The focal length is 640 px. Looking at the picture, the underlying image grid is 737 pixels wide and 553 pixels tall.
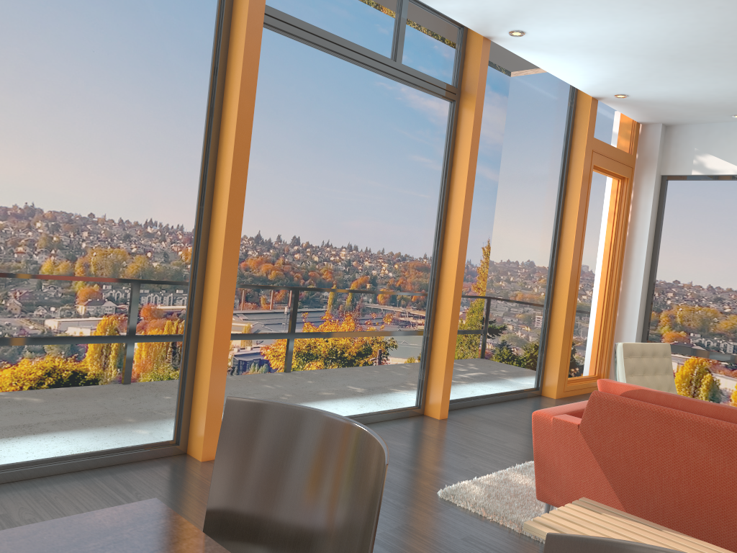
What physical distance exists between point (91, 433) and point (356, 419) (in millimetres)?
1986

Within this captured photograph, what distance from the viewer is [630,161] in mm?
7368

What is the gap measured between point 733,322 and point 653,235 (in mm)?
1288

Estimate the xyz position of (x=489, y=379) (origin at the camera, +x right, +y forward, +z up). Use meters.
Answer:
(1.16, 6.09, -1.04)

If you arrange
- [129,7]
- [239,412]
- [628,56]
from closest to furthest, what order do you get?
[239,412] < [129,7] < [628,56]

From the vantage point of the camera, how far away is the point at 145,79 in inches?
135

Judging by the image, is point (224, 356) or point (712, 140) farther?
point (712, 140)

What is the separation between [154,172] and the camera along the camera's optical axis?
11.5ft

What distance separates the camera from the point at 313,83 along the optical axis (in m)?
4.23

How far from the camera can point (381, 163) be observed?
15.6 feet

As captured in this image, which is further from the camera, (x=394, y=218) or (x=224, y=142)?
(x=394, y=218)

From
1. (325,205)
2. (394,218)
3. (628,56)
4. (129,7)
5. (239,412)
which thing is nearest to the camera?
(239,412)

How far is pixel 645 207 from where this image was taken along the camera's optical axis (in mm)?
7413

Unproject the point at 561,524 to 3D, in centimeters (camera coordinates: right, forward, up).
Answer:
(74, 245, -97)

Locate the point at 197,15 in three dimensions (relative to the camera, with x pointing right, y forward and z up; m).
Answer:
(-0.96, 3.60, 1.44)

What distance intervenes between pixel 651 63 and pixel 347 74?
8.94 feet

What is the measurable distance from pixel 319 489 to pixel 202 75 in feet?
9.69

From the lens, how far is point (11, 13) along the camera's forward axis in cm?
295

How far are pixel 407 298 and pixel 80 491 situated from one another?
2.78 meters

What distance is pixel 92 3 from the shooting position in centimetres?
320

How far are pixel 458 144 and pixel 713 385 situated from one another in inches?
164

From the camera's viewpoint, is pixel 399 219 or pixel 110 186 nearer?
pixel 110 186

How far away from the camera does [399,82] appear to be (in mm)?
4812
